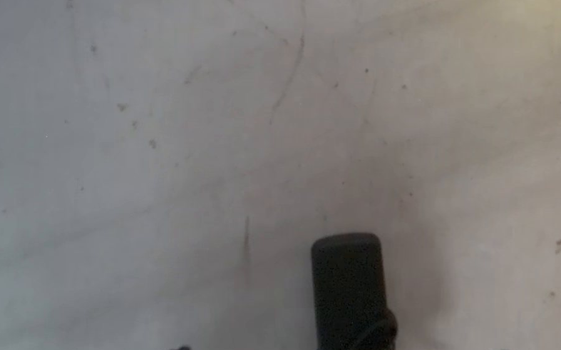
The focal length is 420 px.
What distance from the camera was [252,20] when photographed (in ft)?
0.336

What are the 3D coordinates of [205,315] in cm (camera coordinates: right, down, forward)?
(-1.8, 3.2, 11.3)

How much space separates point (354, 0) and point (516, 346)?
9.5 cm

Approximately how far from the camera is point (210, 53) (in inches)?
4.10

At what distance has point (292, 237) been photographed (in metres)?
0.109

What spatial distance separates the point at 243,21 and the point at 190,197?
0.139 feet

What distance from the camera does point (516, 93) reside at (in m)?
0.098

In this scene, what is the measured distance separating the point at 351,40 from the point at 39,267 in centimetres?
9.1

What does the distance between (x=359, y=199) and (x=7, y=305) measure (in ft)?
0.287

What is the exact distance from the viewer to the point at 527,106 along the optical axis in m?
0.099

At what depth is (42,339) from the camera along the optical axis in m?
0.116

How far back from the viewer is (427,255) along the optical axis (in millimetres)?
106

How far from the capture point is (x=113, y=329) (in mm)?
115

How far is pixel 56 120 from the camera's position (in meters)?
0.109

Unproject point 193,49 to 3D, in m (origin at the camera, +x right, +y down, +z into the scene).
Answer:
(-0.020, -0.029, 0.104)

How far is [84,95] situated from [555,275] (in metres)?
0.126

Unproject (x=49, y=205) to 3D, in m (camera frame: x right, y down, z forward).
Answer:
(-0.054, 0.006, 0.112)
